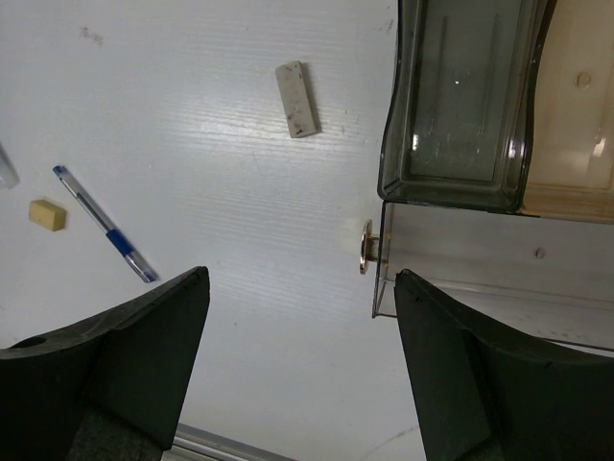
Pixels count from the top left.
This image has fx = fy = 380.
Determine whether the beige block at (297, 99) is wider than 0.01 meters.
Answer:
yes
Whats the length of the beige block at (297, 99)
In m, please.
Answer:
approx. 0.055 meters
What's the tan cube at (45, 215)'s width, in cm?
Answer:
approx. 2.5 centimeters
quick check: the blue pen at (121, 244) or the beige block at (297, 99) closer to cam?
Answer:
the beige block
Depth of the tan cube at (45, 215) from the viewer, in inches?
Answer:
approx. 14.9 inches
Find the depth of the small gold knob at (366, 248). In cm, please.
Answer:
approx. 26.2 centimeters
